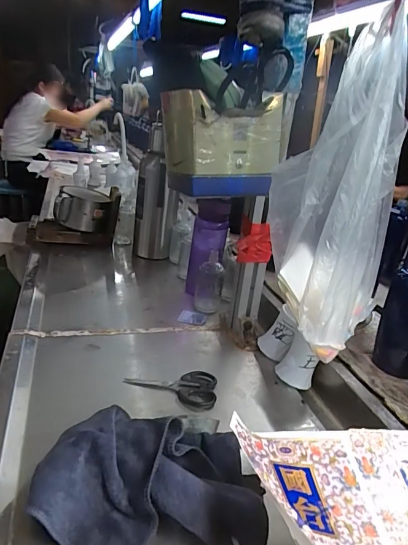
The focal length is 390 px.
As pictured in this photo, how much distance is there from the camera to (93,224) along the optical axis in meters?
1.031

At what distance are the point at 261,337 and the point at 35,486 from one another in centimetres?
42.6

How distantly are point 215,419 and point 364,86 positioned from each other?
41.9cm

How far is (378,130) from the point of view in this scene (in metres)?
0.354

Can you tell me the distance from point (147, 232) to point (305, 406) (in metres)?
0.597

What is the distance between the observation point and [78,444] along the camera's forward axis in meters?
0.394

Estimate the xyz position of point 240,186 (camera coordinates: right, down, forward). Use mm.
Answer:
(54, -126, 572)

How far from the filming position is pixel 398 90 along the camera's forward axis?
380 mm

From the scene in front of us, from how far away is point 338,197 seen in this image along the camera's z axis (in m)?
0.373

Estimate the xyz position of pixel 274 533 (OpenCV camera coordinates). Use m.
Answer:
(0.073, 0.270, 0.403)

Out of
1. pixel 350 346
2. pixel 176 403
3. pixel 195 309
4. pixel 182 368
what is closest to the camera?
pixel 176 403

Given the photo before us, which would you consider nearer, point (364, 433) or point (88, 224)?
point (364, 433)

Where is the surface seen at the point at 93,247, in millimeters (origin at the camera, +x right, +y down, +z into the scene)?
(-293, -66, 1034)

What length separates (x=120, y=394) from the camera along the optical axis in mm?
555

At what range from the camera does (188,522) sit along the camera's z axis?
0.342 meters

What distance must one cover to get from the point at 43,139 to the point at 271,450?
2.697 metres

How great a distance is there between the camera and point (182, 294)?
2.797ft

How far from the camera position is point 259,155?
55.9cm

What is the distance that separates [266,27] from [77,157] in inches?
76.82

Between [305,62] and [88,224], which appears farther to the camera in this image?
[88,224]

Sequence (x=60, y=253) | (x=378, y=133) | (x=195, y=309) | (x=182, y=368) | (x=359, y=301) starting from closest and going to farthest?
(x=378, y=133) < (x=359, y=301) < (x=182, y=368) < (x=195, y=309) < (x=60, y=253)

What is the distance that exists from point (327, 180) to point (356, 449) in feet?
0.913

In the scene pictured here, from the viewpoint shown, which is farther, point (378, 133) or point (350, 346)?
point (350, 346)
